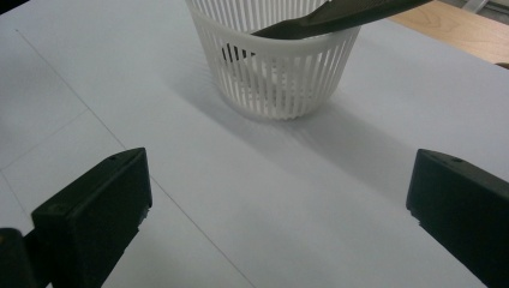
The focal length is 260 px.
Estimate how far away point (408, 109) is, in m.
0.234
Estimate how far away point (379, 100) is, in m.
0.242
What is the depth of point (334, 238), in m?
0.186
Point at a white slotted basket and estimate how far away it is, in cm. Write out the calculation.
Location: (276, 81)
Opposite edges: (207, 59), (346, 59)
Apparent span = 346 - 207 = 139 px
Actual span ≈ 11.1 cm
Depth = focal length · actual span / apparent span = 260 · 11.1 / 139 = 20.8 cm
